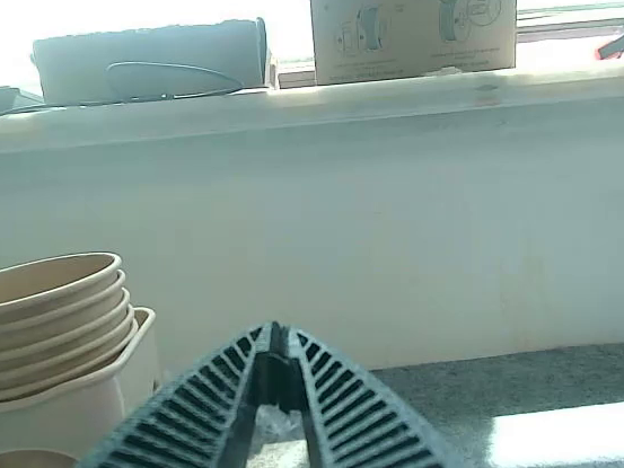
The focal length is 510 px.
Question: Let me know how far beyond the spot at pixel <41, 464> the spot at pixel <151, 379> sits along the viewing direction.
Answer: 45 mm.

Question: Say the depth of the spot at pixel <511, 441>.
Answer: Estimated at 377 mm.

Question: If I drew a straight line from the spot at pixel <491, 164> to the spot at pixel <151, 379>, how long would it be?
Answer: Approximately 363 mm.

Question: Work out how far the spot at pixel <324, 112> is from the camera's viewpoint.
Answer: Roughly 425 mm from the viewpoint.

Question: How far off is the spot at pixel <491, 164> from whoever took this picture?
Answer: Somewhere near 473 mm.

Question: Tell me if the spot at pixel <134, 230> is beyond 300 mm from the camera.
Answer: yes

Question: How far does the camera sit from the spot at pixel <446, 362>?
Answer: Its depth is about 509 mm.

